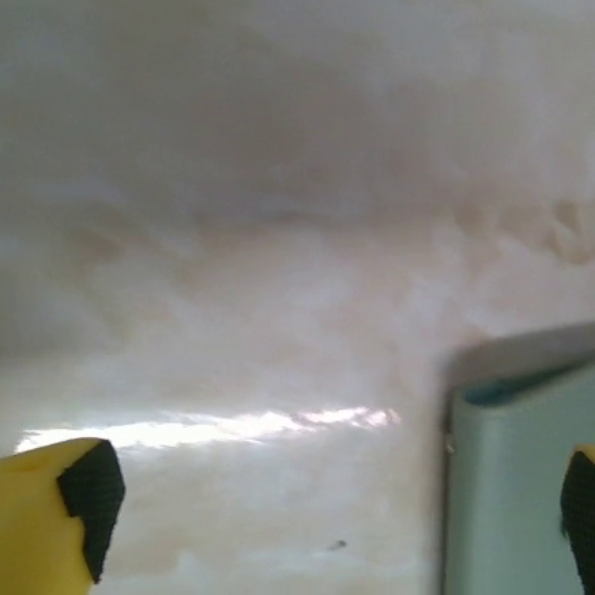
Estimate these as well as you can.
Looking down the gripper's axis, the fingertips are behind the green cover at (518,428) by 2 in.
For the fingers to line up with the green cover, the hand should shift 2 in to the right.
